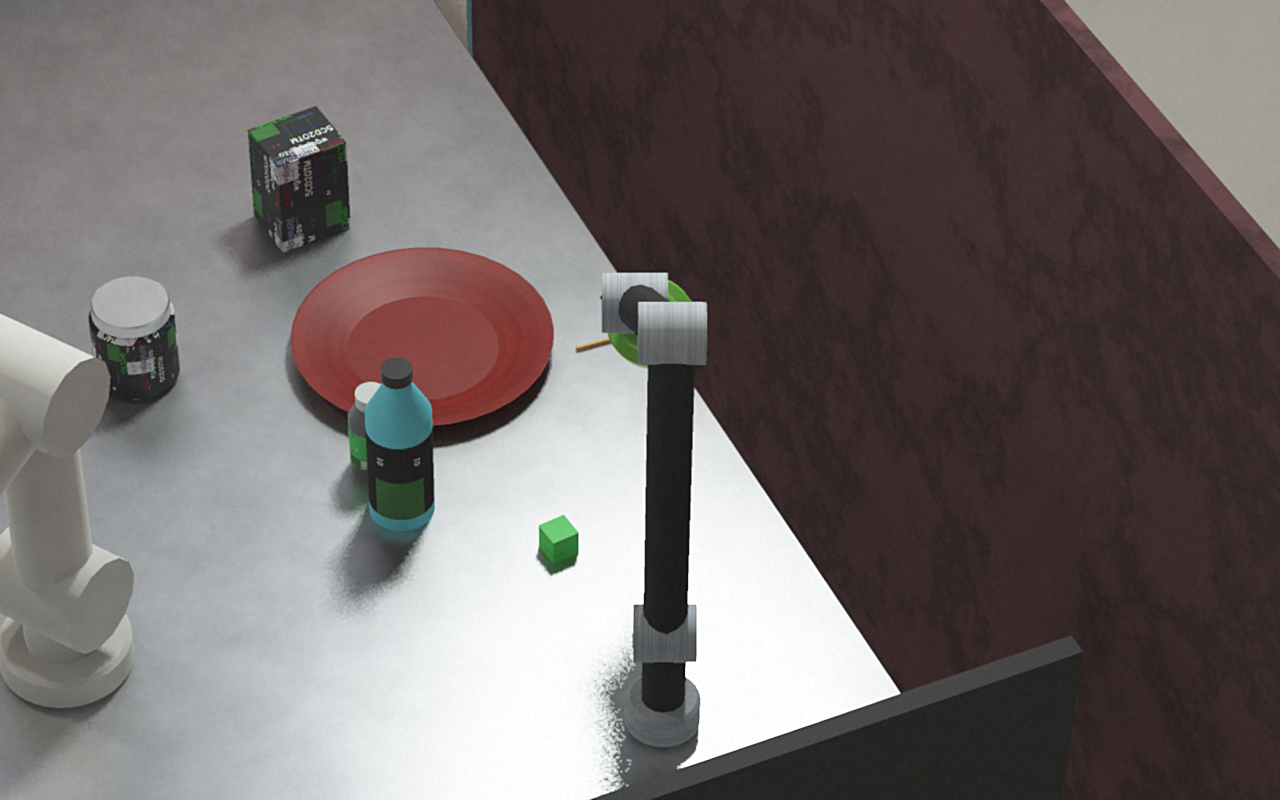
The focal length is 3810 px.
The distance between the lens and the box at (299, 178) is 3.90 metres.
The distance between the lens and the plate at (429, 322) is 3.87 metres.
Going straight from the jar at (135, 337) to the box at (299, 178) covers 0.28 metres.
The scene depth at the surface at (399, 451) is 3.59 metres.
